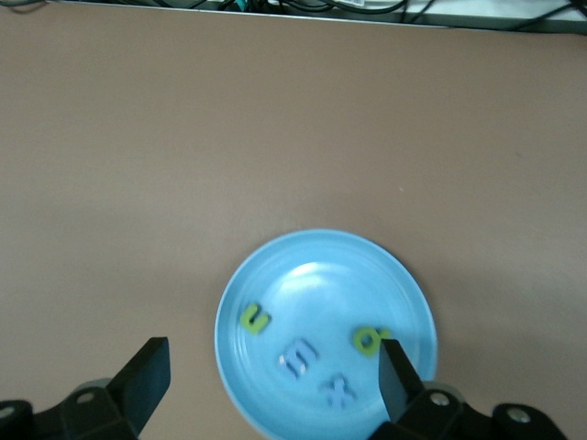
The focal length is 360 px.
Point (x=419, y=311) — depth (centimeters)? 30.7 cm.
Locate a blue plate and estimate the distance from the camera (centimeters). (x=326, y=321), 33.6 cm
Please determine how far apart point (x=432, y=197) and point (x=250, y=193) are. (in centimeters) 17.7 cm.
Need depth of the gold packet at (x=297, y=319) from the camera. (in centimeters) Can't see any gold packet.
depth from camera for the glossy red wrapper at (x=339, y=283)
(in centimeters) Can't see any glossy red wrapper.
